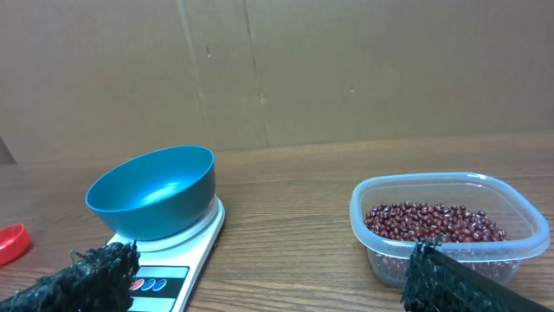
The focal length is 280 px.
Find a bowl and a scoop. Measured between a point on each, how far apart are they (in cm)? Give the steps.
Bowl: pixel (141, 187), depth ≈ 43.7 cm
Scoop: pixel (14, 234), depth ≈ 43.3 cm
Difference in the image plane ≈ 21.0 cm
Depth difference = 43.7 − 43.3 = 0.4 cm
Total distance = √(difference in the image plane² + depth difference²) = √(21.0² + 0.4²) = 21.0 cm
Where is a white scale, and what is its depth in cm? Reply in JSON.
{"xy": [174, 256], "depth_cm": 34.0}
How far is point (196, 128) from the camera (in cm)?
67.5
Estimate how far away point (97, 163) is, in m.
0.745
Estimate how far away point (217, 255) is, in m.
0.363
